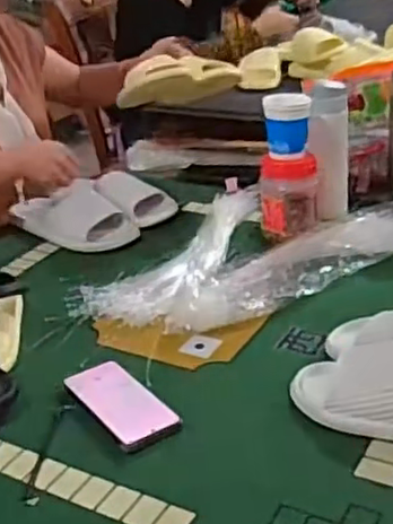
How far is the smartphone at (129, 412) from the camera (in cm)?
84.7
